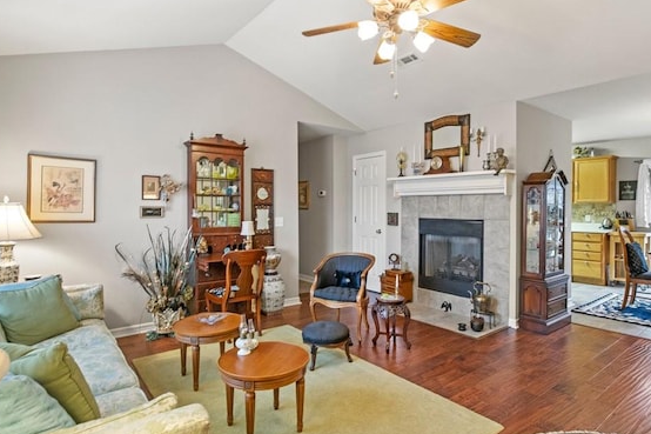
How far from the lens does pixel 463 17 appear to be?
3.38m

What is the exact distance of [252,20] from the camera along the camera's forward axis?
4246 millimetres

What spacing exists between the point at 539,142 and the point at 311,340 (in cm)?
373

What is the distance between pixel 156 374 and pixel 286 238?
2652mm

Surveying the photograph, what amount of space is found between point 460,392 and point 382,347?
3.37 feet

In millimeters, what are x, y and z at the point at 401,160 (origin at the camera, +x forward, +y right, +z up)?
(5524, 1117, 827)

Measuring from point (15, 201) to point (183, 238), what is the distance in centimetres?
161

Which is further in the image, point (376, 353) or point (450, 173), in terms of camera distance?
point (450, 173)

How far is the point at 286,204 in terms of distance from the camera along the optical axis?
218 inches

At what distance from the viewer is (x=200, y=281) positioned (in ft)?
14.8

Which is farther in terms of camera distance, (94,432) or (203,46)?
(203,46)

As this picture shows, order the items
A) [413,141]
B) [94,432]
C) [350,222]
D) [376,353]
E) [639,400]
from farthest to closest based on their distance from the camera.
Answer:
[350,222] → [413,141] → [376,353] → [639,400] → [94,432]

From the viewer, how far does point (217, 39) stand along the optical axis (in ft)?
15.2

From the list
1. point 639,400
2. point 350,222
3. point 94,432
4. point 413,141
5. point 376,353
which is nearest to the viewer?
point 94,432

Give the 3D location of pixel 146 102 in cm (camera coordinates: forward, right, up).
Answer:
(440, -203, 130)

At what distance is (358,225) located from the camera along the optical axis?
21.3 feet

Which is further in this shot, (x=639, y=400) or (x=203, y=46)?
(x=203, y=46)

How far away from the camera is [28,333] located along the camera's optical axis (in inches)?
105

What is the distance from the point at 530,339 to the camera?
4.01 metres

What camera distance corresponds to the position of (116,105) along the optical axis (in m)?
4.22

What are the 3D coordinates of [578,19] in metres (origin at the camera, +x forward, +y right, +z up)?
(3.03, 2.09, 1.62)

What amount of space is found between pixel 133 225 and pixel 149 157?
798mm

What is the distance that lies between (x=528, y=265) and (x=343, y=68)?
3255 millimetres
